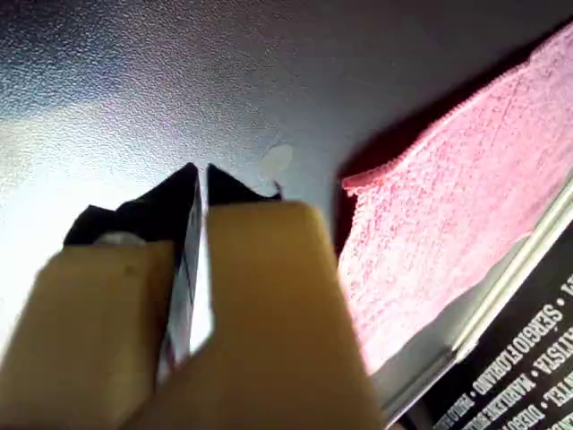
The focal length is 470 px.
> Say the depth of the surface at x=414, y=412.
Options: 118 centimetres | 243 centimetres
118 centimetres
